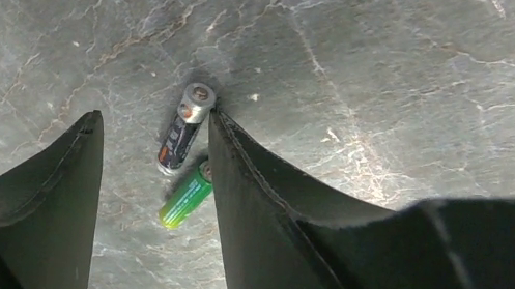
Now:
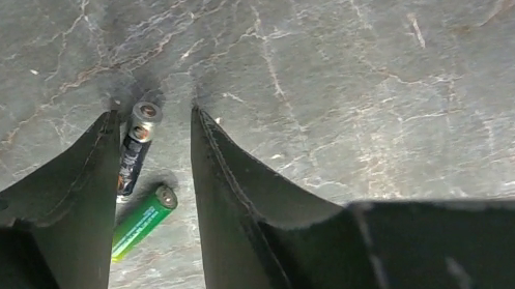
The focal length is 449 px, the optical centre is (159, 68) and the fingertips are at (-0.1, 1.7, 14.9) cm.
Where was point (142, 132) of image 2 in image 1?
[187, 110]
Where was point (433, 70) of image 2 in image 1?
out of view
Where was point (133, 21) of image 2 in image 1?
out of view
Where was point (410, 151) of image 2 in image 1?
[500, 147]
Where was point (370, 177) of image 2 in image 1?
[446, 173]
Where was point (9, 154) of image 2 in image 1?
[70, 118]
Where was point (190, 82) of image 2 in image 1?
[219, 56]
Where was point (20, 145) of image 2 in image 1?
[77, 111]
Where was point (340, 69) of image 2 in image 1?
[390, 45]
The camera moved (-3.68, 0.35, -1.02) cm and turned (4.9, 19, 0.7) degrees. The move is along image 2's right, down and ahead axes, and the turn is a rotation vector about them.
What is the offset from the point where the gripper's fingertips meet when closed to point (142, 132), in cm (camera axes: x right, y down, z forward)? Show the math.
Match in image 1: (187, 110)
Lens distortion: small
With the camera's turn undone = (187, 110) rotated by (-4.9, -19, -0.7) degrees = (35, 152)
Parallax in x = 35 - 142 = -107 px
Pixels from centre = 35 - 159 = -124 px
Depth = (focal length * move right - pixels from centre * move ahead) / parallax = (449 * (-3.68) - (-124) * (-1.02)) / (-107) = (-1652.32 - 126.48) / (-107) = -1778.8 / (-107) = 16.6 cm
Right of the camera = (x - centre x) * depth / focal length = (142 - 159) * 16.6 / 449 = -0.6 cm
Down from the camera = (y - centre y) * depth / focal length = (132 - 68) * 16.6 / 449 = 2.4 cm
Offset = (right, down, depth) - fingertips = (-0.6, 2.4, 16.6) - (-0.1, 1.7, 14.9) = (-0.5, 0.7, 1.7) cm
Would the fingertips close on that exact spot? maybe
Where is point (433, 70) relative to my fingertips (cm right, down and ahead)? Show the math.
Match in image 1: out of view, so can't triangulate
Estimated depth ≈ 13.4 cm
Right of the camera = (x - centre x) * depth / focal length = (433 - 159) * 13.4 / 449 = 8.2 cm
Down from the camera = (y - centre y) * depth / focal length = (70 - 68) * 13.4 / 449 = 0.1 cm
Offset = (right, down, depth) - fingertips = (8.2, 0.1, 13.4) - (-0.1, 1.7, 14.9) = (8.3, -1.6, -1.5) cm
Would the fingertips close on that exact spot? no
